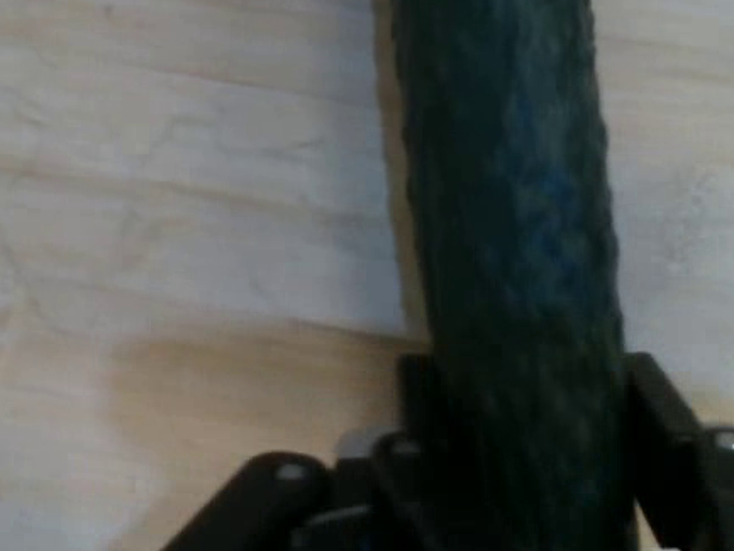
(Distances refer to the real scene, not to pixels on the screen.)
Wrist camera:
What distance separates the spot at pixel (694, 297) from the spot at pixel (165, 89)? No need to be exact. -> ~0.12 meters.
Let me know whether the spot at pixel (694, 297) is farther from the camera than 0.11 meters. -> Yep.
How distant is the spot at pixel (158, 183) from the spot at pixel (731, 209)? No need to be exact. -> ~0.12 meters.
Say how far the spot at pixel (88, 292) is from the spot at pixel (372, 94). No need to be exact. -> ~0.07 meters.
